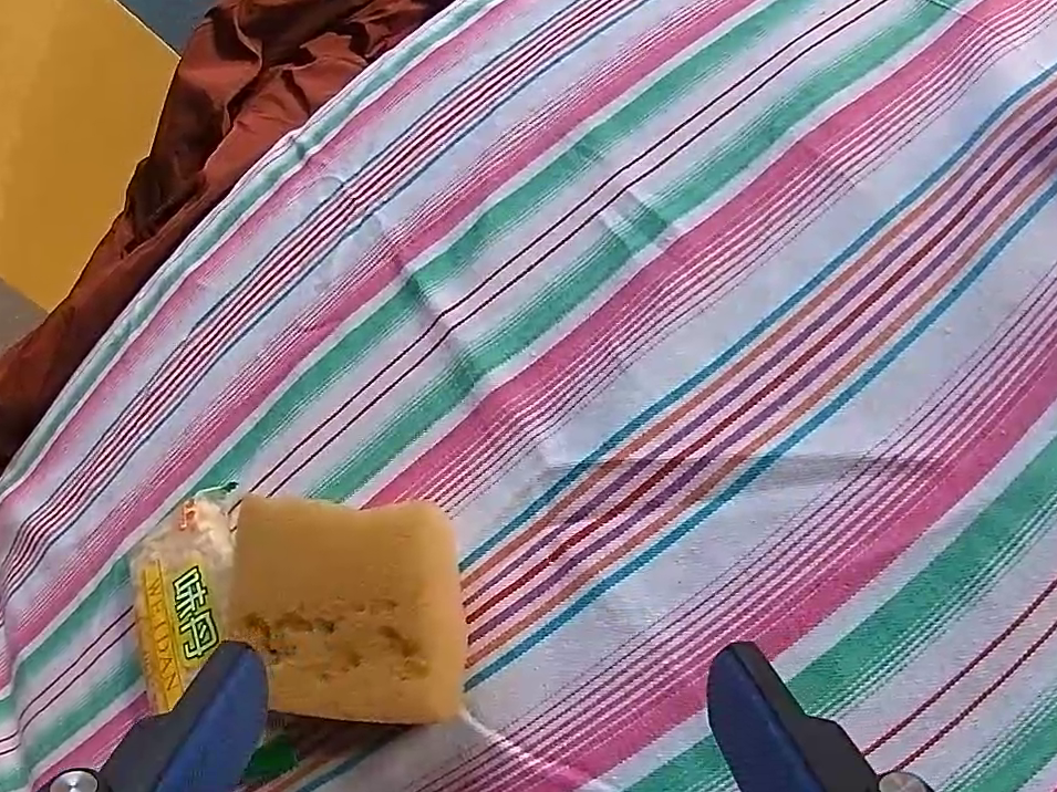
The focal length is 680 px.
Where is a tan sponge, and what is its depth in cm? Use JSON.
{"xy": [349, 598], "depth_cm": 17.0}
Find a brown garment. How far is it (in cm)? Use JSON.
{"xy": [293, 34], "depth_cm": 42.4}
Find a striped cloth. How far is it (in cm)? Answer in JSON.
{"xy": [755, 264], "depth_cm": 17.9}
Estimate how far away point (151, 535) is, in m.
0.239
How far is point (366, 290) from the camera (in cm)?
24.9
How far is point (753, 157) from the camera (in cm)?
19.0
